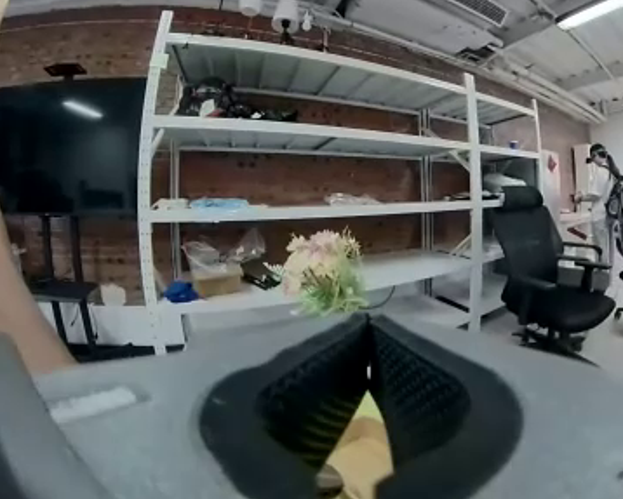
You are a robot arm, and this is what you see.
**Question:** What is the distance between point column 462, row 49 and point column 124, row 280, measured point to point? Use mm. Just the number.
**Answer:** 3776

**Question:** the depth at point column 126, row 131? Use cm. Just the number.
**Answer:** 129.6

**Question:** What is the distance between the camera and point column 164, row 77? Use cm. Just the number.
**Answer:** 162.1

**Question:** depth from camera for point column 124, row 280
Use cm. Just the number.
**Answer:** 189.5

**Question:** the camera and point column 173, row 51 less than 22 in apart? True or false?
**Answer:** False.

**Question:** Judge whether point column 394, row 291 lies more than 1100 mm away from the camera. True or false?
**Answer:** True.

